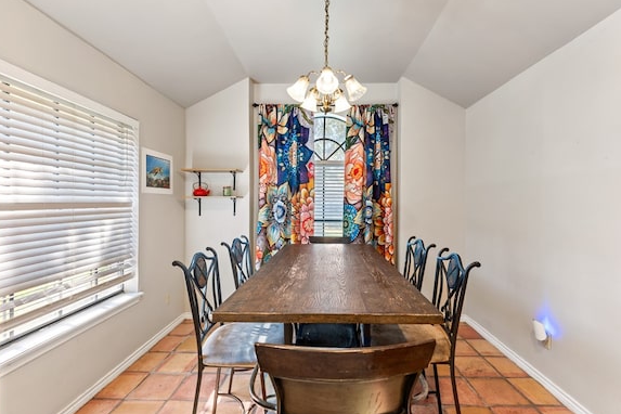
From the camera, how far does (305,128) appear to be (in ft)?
11.7

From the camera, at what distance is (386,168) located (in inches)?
137

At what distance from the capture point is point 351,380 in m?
0.86

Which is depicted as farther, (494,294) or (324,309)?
(494,294)

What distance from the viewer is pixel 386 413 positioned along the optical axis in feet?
3.20

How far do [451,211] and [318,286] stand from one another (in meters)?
2.42

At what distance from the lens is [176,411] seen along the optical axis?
1.98 m

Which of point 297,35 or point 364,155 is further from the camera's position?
point 364,155

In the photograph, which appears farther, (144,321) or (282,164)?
(282,164)

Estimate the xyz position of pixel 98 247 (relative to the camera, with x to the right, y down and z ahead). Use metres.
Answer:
(-1.50, 0.29, 2.27)

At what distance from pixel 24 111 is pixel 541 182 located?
3258 millimetres

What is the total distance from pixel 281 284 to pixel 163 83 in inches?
91.0

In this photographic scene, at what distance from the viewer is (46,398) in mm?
1787

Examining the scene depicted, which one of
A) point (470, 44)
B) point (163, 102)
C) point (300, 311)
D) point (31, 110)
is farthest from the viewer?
point (163, 102)

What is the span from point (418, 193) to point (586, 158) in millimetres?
1634

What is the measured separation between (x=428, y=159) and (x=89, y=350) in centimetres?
338

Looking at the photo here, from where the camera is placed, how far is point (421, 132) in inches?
134

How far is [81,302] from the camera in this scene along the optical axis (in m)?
2.21

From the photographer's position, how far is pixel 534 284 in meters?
2.31

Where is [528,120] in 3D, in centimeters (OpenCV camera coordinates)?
(170, -67, 240)

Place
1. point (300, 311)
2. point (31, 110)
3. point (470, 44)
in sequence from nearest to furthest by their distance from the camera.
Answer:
point (300, 311), point (31, 110), point (470, 44)

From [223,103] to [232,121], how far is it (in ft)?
0.74

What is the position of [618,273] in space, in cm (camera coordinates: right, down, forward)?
(167, 36, 165)
